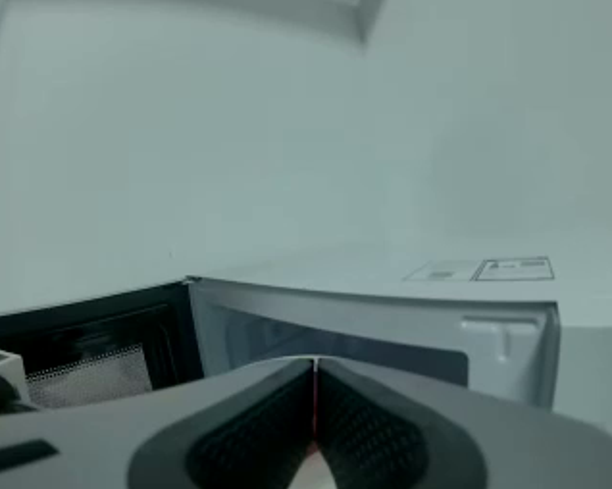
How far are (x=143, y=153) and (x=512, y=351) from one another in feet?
1.920

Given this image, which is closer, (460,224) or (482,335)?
(482,335)

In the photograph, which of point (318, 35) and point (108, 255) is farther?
point (318, 35)

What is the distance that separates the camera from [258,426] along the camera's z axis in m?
0.079

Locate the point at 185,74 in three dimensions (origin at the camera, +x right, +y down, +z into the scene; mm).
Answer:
(-255, -350, 525)

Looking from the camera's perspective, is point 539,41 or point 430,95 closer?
point 539,41

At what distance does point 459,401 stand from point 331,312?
11.9 cm

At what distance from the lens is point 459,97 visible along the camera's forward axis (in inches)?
21.74

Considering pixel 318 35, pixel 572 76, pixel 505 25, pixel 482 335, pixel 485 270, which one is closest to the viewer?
pixel 482 335

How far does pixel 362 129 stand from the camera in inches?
30.27

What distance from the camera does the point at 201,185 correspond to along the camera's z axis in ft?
1.776

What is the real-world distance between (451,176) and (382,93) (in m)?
0.329

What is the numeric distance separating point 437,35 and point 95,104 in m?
0.761

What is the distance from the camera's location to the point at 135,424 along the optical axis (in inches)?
2.46

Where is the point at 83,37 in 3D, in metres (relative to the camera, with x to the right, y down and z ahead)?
(-0.444, -0.393, 0.410)

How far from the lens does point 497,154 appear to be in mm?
504

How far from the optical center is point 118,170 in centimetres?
46.3

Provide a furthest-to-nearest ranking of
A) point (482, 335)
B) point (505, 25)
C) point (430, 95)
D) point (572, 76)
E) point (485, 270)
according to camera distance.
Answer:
point (430, 95) > point (505, 25) > point (572, 76) > point (485, 270) > point (482, 335)

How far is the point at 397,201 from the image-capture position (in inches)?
29.76

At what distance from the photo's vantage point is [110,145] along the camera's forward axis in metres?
0.455

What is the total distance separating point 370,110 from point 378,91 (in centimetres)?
6.0

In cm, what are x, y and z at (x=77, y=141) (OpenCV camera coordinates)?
(-40.6, -17.2, 42.3)

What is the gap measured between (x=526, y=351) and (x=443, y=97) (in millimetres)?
650
